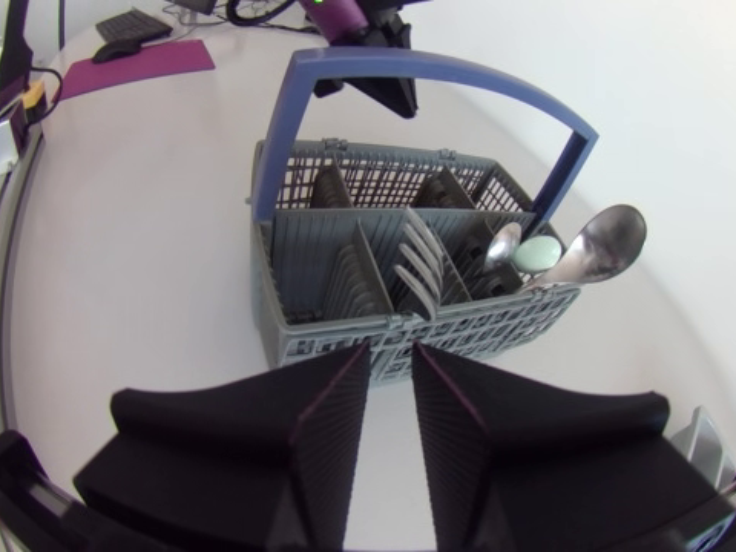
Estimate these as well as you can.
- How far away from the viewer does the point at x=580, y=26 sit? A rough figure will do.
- Approximately 46 centimetres
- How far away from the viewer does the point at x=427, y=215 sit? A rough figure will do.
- Approximately 23 centimetres
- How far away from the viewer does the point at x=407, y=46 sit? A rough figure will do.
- Approximately 25 centimetres
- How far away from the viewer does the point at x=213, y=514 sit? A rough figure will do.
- Approximately 3 centimetres
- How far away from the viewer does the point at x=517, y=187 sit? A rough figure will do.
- Approximately 28 centimetres
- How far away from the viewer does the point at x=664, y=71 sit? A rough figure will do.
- Approximately 37 centimetres
